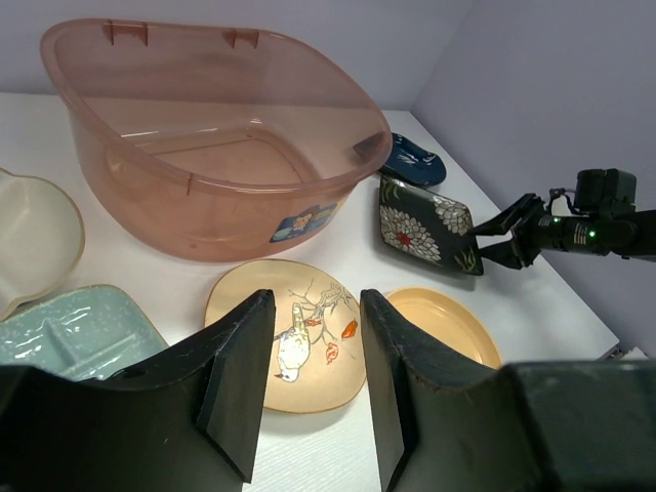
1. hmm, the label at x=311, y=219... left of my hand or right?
left
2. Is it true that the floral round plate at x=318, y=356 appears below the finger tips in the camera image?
yes
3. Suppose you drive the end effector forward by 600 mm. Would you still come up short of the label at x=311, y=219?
no
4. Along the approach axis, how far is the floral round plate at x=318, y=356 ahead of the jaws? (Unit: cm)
12.0 cm
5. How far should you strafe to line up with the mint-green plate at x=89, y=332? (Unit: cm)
left 22.4 cm
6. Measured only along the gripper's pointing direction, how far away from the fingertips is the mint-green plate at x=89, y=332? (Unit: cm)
9.8 cm
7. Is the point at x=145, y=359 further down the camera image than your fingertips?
yes
